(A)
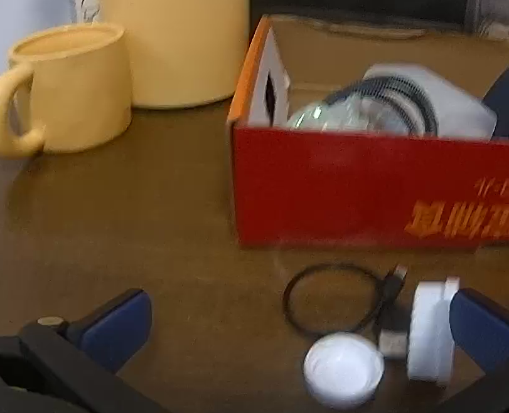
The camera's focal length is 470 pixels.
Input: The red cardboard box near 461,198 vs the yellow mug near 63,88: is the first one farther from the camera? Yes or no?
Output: no
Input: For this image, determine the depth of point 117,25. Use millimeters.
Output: 353 millimeters
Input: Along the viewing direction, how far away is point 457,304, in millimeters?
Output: 129 millimeters
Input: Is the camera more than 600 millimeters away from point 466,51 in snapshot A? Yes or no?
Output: no
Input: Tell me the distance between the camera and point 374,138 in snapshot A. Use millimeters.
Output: 199 millimeters
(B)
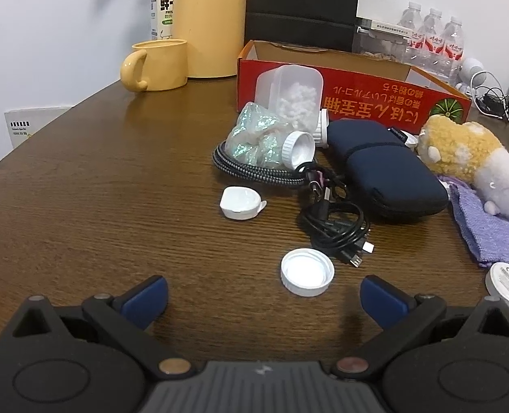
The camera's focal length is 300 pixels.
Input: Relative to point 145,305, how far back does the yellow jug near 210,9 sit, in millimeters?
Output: 326 millimeters
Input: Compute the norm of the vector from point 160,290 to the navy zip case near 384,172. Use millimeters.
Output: 175 millimeters
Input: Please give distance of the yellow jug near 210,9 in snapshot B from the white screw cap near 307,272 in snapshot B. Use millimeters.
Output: 482 millimeters
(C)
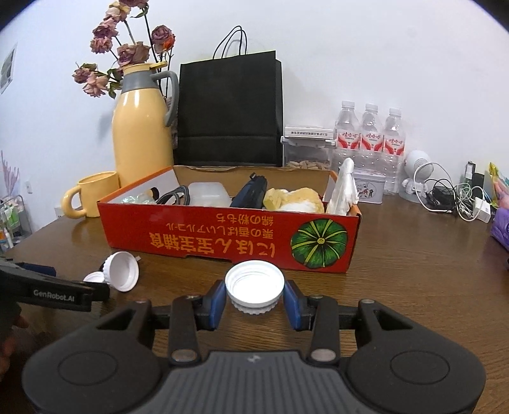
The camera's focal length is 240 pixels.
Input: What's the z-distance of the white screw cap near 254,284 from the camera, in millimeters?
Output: 146 millimeters
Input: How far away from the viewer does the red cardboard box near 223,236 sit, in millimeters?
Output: 254 millimeters
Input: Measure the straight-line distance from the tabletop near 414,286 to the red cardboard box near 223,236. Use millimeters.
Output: 227 millimeters
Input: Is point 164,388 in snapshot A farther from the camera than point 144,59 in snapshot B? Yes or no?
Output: no
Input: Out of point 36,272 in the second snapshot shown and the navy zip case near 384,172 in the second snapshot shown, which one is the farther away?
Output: the navy zip case near 384,172 in the second snapshot shown
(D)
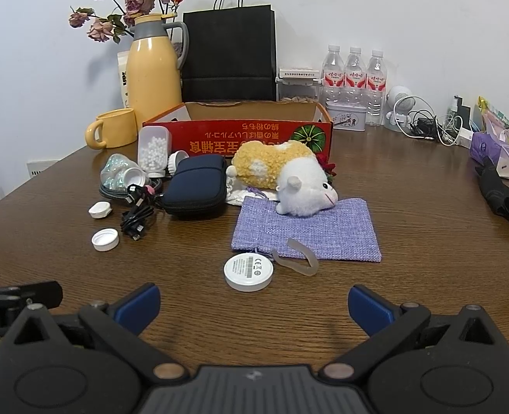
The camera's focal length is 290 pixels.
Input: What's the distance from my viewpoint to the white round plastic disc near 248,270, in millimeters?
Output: 235 millimeters
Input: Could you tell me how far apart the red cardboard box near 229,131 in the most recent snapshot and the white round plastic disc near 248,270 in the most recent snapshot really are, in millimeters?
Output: 296 millimeters
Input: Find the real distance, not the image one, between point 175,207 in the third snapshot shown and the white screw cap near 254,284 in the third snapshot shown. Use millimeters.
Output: 145 millimeters
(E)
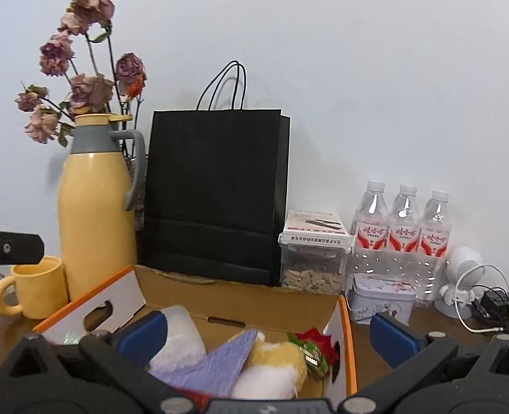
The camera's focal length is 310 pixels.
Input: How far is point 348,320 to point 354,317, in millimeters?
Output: 145 millimeters
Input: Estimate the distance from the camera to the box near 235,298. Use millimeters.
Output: 442 millimeters
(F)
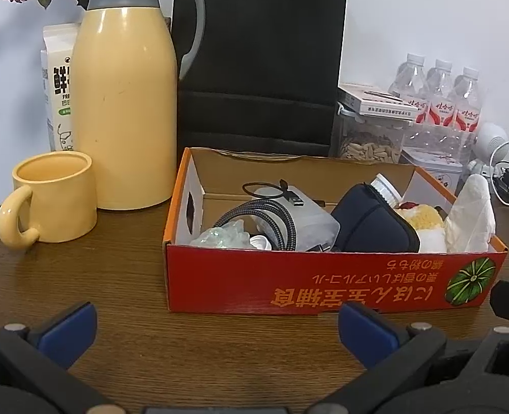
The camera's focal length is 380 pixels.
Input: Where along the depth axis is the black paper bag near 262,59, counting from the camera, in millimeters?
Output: 533 millimeters
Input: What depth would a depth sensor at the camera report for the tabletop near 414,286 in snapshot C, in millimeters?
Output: 221 millimeters
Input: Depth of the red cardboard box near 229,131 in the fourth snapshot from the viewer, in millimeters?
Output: 468 millimeters
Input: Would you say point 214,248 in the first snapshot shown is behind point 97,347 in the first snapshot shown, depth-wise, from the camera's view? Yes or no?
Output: yes
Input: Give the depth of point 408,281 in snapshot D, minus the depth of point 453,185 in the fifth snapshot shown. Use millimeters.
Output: -297 millimeters
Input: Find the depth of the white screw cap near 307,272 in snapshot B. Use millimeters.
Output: 164 millimeters
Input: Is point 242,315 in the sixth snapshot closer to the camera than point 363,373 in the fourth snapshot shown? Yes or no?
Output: no
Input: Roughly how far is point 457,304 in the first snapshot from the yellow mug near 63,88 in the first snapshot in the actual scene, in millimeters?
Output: 289 millimeters
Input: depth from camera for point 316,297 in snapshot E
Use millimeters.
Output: 416 millimeters
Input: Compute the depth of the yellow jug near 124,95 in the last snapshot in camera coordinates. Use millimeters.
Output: 401 millimeters
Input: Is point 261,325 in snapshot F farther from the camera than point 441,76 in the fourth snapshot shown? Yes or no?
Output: no
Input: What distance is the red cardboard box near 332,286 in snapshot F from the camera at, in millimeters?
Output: 309 millimeters
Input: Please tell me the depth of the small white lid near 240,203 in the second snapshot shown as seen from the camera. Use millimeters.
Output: 206 millimeters
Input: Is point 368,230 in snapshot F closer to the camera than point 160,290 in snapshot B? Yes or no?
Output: no
